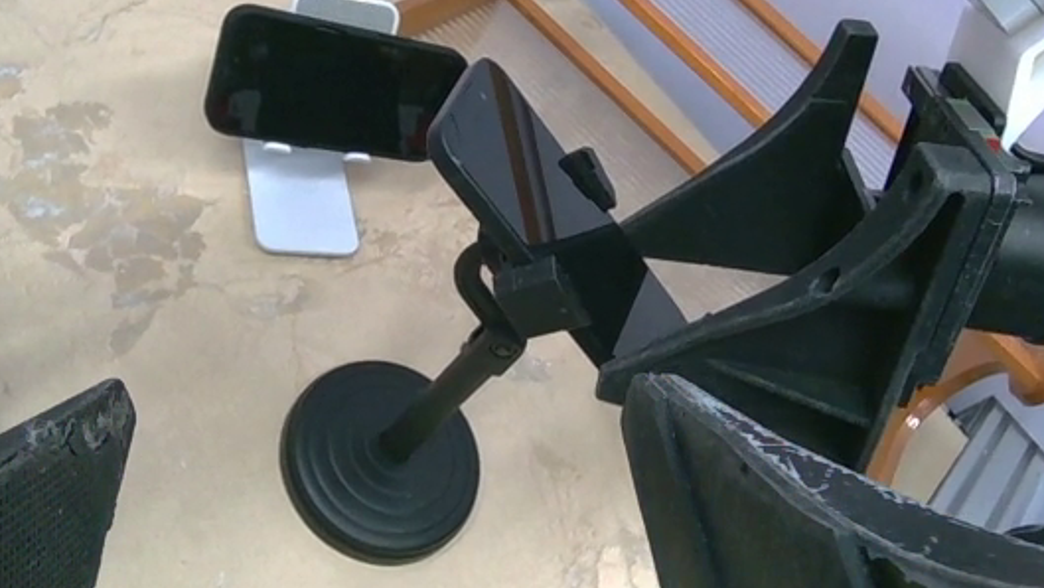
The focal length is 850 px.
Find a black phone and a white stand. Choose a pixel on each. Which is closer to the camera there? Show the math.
Black phone: at (324, 85), depth ≈ 48.8 cm
White stand: at (295, 176), depth ≈ 54.4 cm
Compare the depths: 48.8 < 54.4
Answer: black phone
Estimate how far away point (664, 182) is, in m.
0.715
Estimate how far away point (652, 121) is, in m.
0.737
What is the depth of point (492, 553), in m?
0.464
